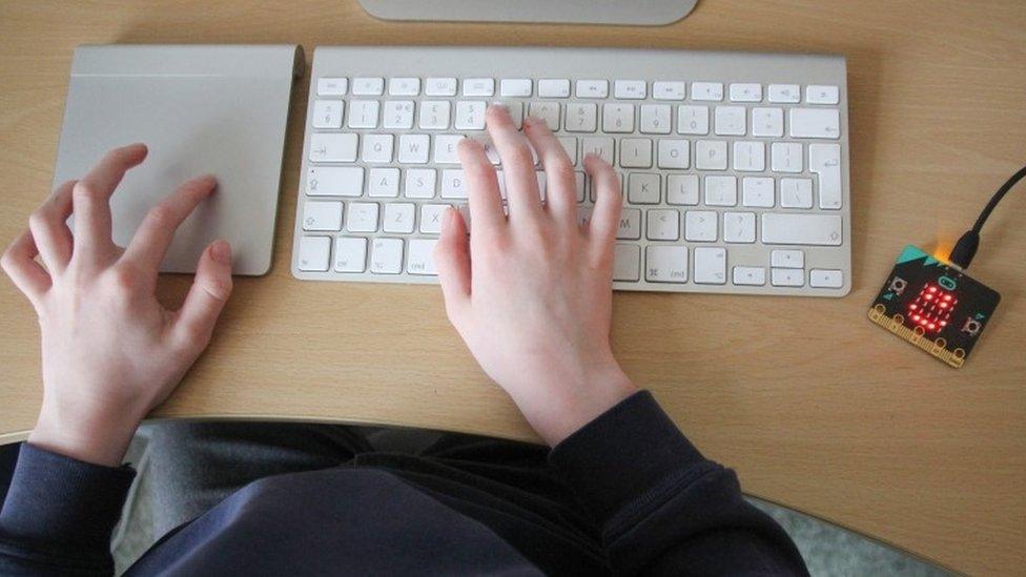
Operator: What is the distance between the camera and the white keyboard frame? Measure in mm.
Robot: 504 millimetres.
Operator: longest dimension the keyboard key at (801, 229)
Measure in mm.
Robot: 39 millimetres.
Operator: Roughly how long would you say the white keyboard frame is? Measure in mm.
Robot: 284 millimetres.
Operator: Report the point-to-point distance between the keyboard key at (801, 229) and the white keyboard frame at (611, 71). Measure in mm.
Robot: 127 millimetres.
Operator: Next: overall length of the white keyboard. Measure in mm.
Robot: 279 millimetres.
